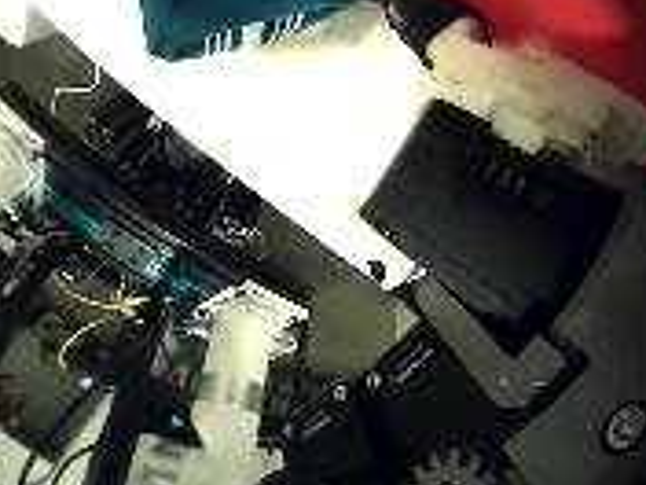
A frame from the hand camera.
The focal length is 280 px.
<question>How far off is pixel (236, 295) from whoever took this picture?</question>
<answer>44.1 centimeters.</answer>
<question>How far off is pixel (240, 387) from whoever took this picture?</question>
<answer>39.0 centimeters.</answer>
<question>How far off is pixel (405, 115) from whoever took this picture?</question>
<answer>27.2 centimeters.</answer>
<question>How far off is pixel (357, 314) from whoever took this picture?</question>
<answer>199.3 centimeters.</answer>
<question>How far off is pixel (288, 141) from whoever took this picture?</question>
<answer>29.8 centimeters.</answer>
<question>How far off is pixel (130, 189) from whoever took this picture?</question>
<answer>32.0 centimeters.</answer>
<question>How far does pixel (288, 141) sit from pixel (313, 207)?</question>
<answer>10.3 centimeters.</answer>
